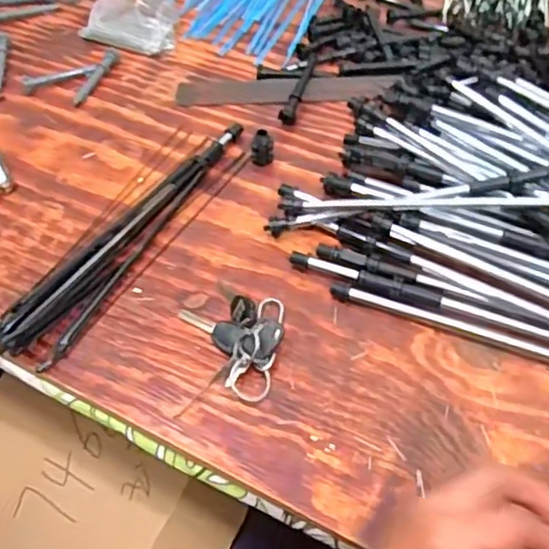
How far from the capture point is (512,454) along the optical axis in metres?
0.481

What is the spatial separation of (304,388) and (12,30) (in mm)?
631

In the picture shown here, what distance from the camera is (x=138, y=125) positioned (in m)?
0.705

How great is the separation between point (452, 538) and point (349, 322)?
0.695 ft

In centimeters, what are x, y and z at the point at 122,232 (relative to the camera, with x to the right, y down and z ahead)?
(-14.5, -4.0, 60.1)

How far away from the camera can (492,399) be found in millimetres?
506

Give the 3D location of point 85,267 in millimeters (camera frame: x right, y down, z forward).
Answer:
(-171, -7, 573)

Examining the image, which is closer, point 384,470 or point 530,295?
point 384,470

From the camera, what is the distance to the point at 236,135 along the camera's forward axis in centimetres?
67.9

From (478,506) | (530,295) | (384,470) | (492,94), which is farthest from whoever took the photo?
(492,94)

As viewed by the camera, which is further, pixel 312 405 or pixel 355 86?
pixel 355 86

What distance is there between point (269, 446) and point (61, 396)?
0.186 meters

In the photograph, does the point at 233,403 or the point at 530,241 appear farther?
the point at 530,241

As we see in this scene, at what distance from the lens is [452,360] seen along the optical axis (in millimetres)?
528

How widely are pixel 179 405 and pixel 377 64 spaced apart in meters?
0.452

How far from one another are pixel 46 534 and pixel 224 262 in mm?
349

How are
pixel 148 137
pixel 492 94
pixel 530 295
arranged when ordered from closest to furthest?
pixel 530 295 < pixel 492 94 < pixel 148 137

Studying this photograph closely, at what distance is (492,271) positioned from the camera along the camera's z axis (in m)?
0.560

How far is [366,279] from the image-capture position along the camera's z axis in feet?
1.825

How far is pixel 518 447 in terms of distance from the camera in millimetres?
482

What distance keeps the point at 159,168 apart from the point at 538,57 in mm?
421

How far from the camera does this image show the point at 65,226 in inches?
24.55

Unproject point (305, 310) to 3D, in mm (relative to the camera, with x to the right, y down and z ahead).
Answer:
(27, 31, 560)
